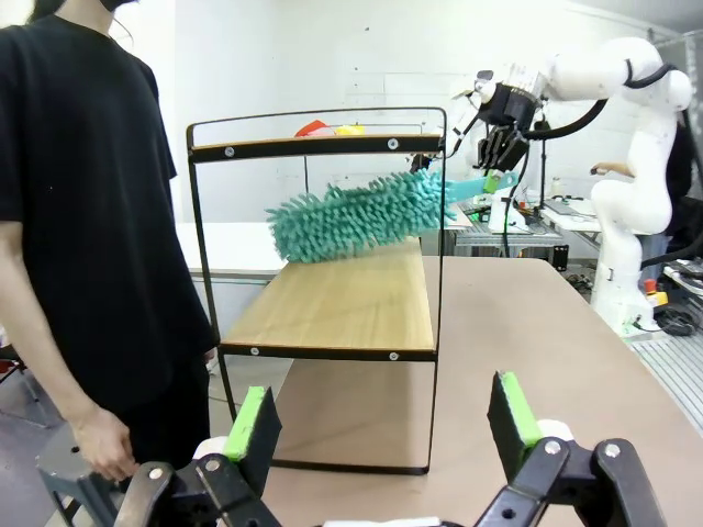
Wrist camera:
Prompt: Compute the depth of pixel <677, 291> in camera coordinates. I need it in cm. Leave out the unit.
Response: 104.2

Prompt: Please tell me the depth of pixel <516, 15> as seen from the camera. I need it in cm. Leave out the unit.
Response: 280.6

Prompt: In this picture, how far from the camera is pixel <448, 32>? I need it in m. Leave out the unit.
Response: 2.949

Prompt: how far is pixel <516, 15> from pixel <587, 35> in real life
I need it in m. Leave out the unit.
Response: 0.713

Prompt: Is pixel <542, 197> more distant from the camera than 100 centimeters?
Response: yes

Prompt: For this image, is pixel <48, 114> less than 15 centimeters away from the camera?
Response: no

